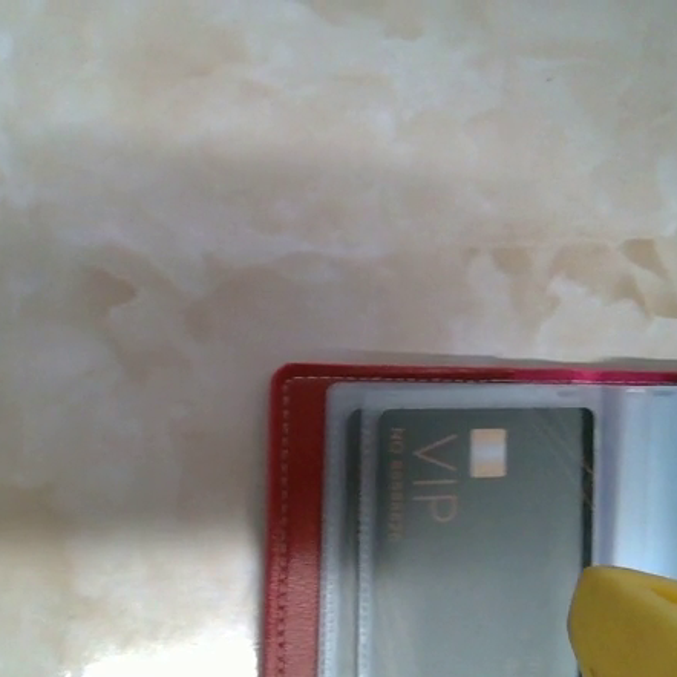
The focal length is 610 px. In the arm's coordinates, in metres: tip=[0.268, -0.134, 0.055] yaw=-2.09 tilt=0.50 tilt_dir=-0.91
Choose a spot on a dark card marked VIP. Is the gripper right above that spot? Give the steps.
Dark card marked VIP: at (484, 536)
Going straight down, the gripper lands at: (232, 524)
Error right in the image: about 0.062 m
Error up in the image: about -0.005 m
Image right, in the arm's axes = (cos(yaw), sin(yaw)) = (cos(-2.09), sin(-2.09)) = (-0.496, -0.868)
Image up, in the arm's axes = (-sin(yaw), cos(yaw)) = (0.868, -0.496)
Move = error right * image right + error up * image up = 0.062 * (-0.496, -0.868) + (-0.005) * (0.868, -0.496) = (-0.035, -0.051) m
Target = tip + move = (0.268, -0.134) + (-0.035, -0.051) = (0.233, -0.185) m
Length of the move = sqrt((-0.035)^2 + (-0.051)^2) = 0.062 m
Lined up (within 0.02 m)? 0.062 >= 0.02, so no
